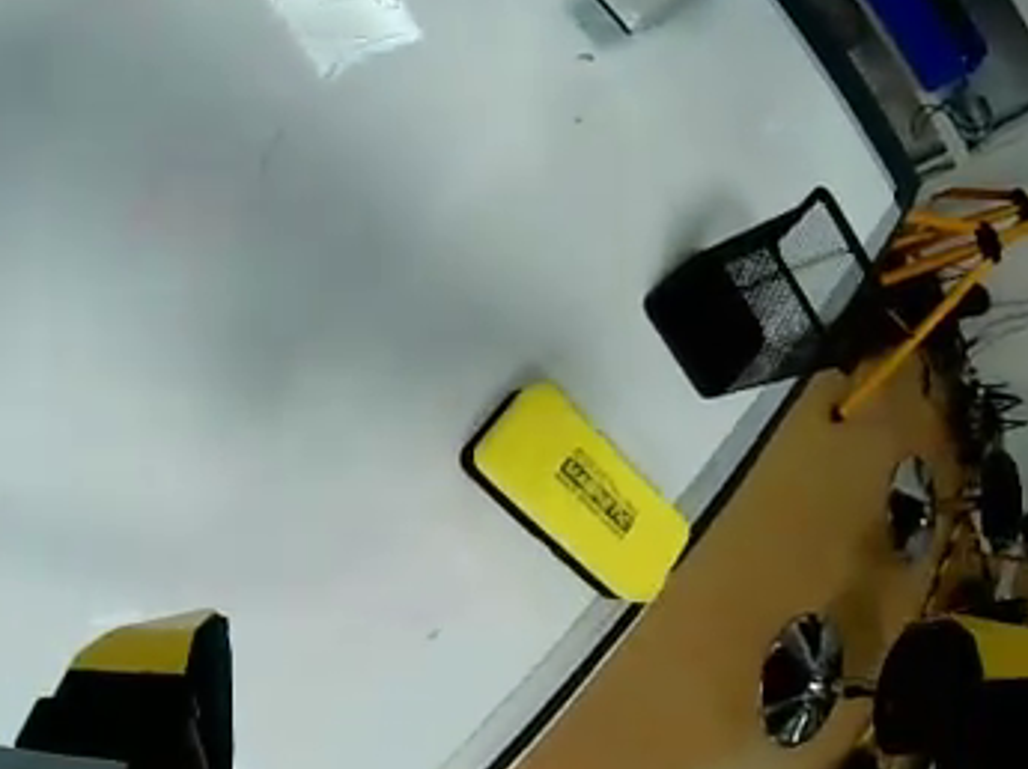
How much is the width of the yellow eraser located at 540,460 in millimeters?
53 millimetres

